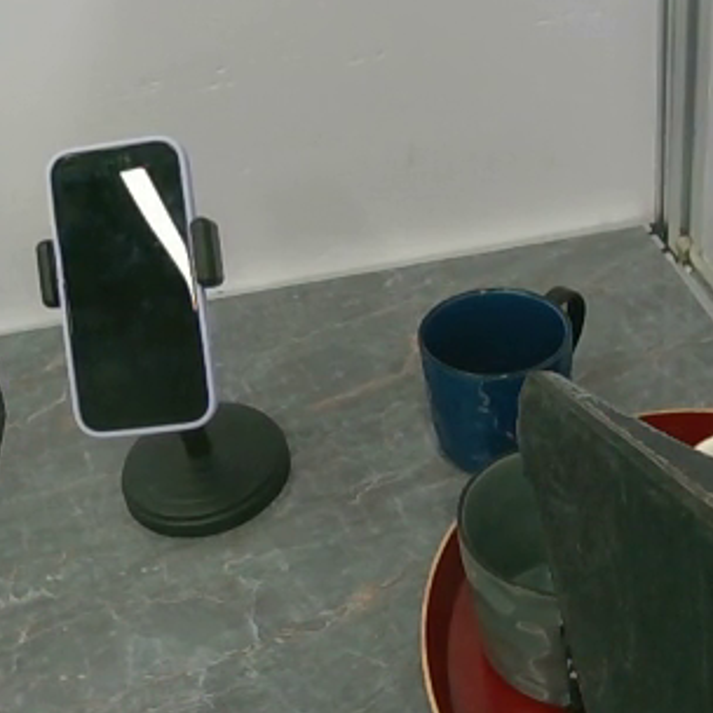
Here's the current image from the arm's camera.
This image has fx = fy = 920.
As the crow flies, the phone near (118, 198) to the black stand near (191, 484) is 21 cm.
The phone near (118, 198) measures 7 cm across.
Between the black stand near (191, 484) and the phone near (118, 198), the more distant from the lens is the black stand.
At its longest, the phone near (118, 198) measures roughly 15 cm.
